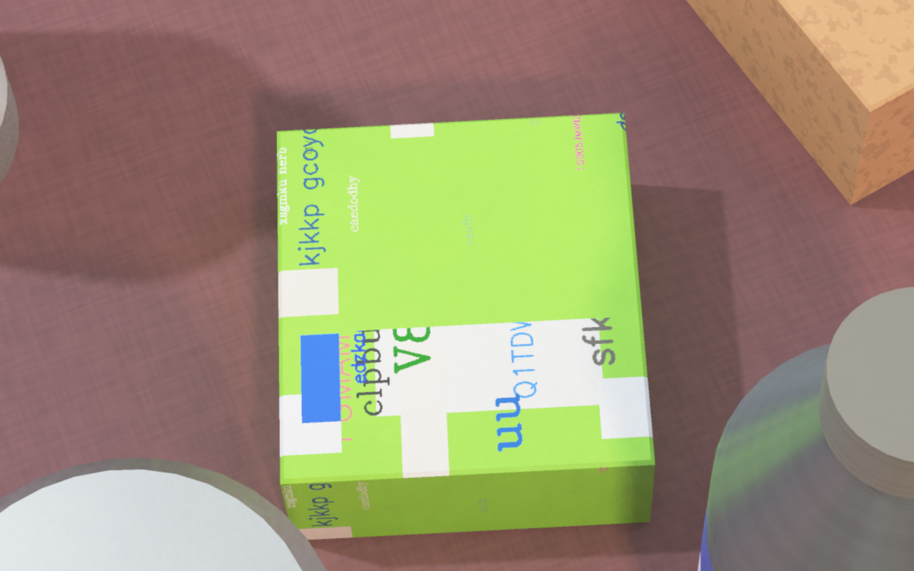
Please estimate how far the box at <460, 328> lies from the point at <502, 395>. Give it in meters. Approx. 0.018 metres
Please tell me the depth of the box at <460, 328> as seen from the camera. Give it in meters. Approx. 0.522 metres
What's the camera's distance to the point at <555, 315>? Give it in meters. Approx. 0.523 metres
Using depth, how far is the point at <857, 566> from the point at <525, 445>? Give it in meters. Approx. 0.121 metres
